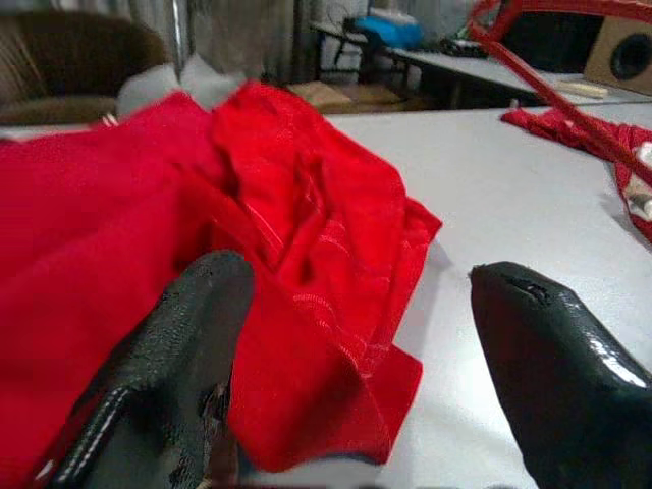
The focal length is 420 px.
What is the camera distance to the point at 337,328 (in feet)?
0.616

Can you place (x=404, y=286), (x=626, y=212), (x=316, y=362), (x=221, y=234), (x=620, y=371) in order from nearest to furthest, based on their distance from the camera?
(x=620, y=371) < (x=316, y=362) < (x=221, y=234) < (x=404, y=286) < (x=626, y=212)

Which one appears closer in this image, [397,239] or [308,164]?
[397,239]

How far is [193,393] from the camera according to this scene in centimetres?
6.6

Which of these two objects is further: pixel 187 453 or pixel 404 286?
pixel 404 286

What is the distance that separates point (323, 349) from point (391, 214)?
175 millimetres

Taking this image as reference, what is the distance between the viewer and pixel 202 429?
70 millimetres

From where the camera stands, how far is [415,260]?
10.84 inches

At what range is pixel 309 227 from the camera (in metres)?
0.236

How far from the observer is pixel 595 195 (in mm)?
474

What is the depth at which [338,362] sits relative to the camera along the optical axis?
139 mm

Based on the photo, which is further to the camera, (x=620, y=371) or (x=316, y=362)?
(x=316, y=362)

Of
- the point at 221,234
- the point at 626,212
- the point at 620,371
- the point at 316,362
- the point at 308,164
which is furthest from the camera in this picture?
the point at 626,212

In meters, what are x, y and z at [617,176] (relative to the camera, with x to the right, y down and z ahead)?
(0.368, -0.086, 0.527)

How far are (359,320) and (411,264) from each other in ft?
0.275

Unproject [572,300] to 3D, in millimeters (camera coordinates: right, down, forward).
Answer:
(43, 10, 74)

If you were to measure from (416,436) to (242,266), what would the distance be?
0.469 feet

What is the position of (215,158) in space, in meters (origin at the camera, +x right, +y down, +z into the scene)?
(-0.088, -0.067, 0.324)

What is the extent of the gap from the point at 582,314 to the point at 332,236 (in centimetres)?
15.9

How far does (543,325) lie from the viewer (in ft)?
0.234

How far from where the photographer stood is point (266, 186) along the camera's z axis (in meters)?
0.278

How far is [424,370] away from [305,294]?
8.8cm

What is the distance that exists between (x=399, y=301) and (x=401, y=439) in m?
0.073
